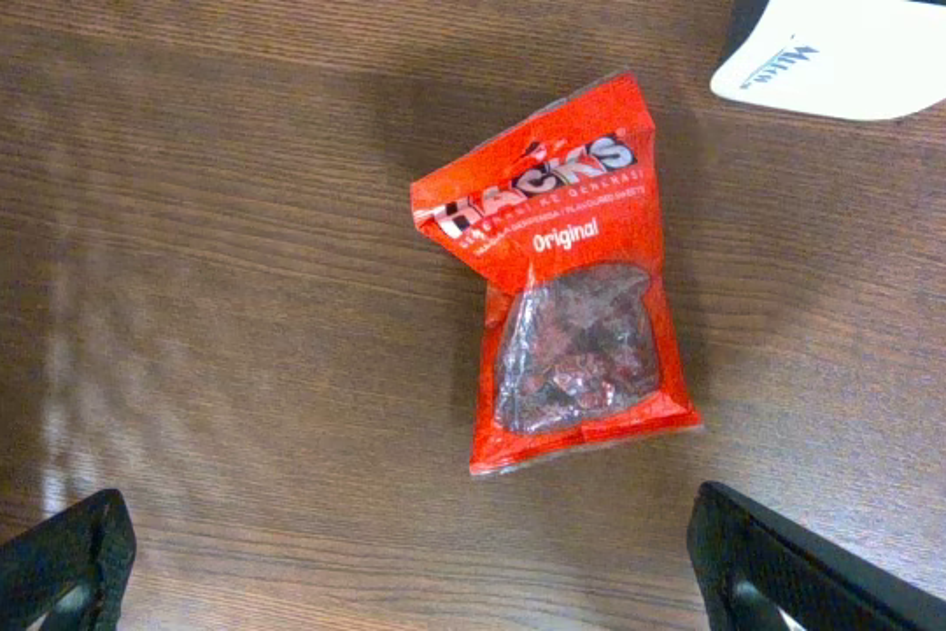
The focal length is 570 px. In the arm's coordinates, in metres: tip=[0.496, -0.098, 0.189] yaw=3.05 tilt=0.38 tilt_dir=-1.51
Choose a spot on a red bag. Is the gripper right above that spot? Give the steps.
Red bag: pixel (540, 207)
Going straight down, the gripper lands at: (436, 351)
Error right in the picture ≈ 0.041 m
Error up in the picture ≈ 0.066 m
Picture right, in the arm's axes = (cos(yaw), sin(yaw)) = (cos(3.05), sin(3.05)) = (-0.996, 0.091)
Picture up, in the arm's axes = (-sin(yaw), cos(yaw)) = (-0.091, -0.996)
Move = error right × picture right + error up × picture up = 0.041 × (-0.996, 0.091) + 0.066 × (-0.091, -0.996) = (-0.047, -0.062) m
Goal = tip + move = (0.496, -0.098) + (-0.047, -0.062) = (0.449, -0.160) m
Distance to move = √((-0.047)² + (-0.062)²) = 0.078 m
Lined up (within 0.02 m)? 0.078 ≥ 0.02, so no
